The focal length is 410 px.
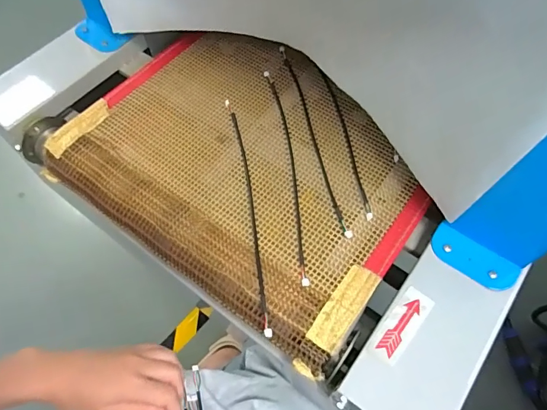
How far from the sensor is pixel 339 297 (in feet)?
1.237

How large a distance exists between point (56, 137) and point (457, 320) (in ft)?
1.537

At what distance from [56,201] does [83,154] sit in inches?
85.83

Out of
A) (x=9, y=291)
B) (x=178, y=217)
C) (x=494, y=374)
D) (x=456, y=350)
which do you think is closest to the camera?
(x=456, y=350)

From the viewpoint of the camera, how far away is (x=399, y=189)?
439mm

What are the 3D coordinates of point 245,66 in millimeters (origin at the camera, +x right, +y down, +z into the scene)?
(-37, -181, 535)

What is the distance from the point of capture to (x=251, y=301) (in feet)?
1.250

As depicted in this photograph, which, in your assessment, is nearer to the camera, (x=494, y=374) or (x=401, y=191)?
(x=401, y=191)

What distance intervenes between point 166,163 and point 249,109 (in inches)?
4.77

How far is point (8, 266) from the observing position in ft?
7.644

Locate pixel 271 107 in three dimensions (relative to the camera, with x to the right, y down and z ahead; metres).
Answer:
(-0.002, -0.120, 0.504)

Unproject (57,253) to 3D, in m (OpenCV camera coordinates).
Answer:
(-1.301, 0.290, 2.465)

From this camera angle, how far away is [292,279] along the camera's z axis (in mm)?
388

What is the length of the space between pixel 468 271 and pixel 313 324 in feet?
0.494

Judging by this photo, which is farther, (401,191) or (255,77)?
(255,77)

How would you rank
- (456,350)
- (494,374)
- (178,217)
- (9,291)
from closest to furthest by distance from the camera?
1. (456,350)
2. (178,217)
3. (494,374)
4. (9,291)

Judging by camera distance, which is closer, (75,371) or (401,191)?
(75,371)

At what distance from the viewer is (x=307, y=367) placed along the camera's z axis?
37.1 centimetres

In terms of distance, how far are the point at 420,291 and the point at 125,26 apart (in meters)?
0.460

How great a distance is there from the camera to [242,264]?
396 millimetres

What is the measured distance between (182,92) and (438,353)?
1.321ft

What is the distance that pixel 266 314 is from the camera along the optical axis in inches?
14.70

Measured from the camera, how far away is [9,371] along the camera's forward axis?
0.343 metres
